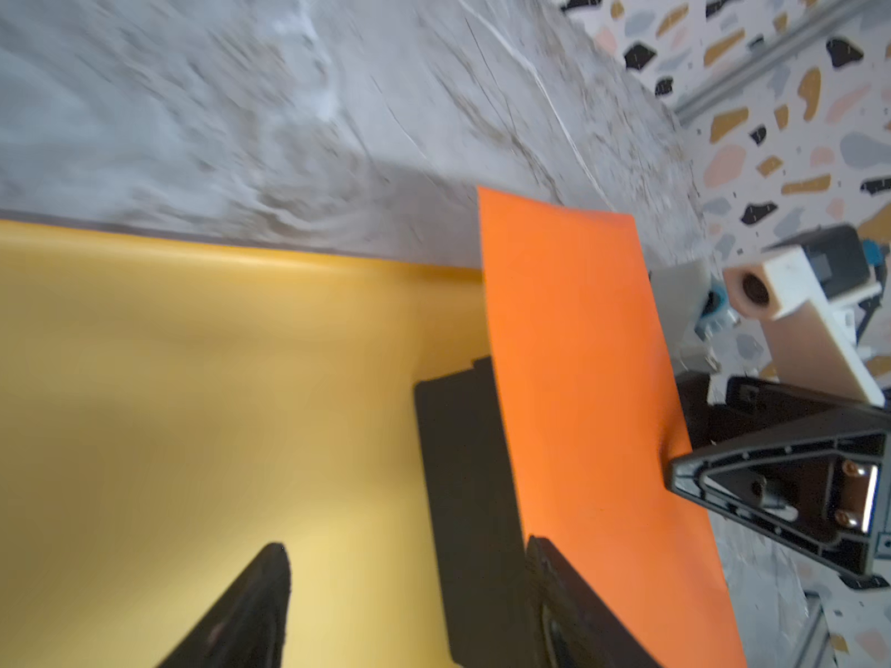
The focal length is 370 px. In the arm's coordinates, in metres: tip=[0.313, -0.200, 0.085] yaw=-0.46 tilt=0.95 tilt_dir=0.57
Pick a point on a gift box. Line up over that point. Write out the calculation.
Gift box: at (460, 463)
Spot straight below the gripper: (307, 527)
Gap right in the image ≈ 0.057 m
Gap up in the image ≈ 0.023 m
Image right, in the arm's axes = (cos(yaw), sin(yaw)) = (cos(-0.46), sin(-0.46)) = (0.896, -0.444)
Image up, in the arm's axes = (-sin(yaw), cos(yaw)) = (0.444, 0.896)
Move = gap right × image right + gap up × image up = 0.057 × (0.896, -0.444) + 0.023 × (0.444, 0.896) = (0.061, -0.005) m
Goal = tip + move = (0.313, -0.200) + (0.061, -0.005) = (0.374, -0.205) m
Distance to move = √(0.061² + (-0.005)²) = 0.061 m
Lined up already (within 0.02 m)? 0.061 ≥ 0.02, so no
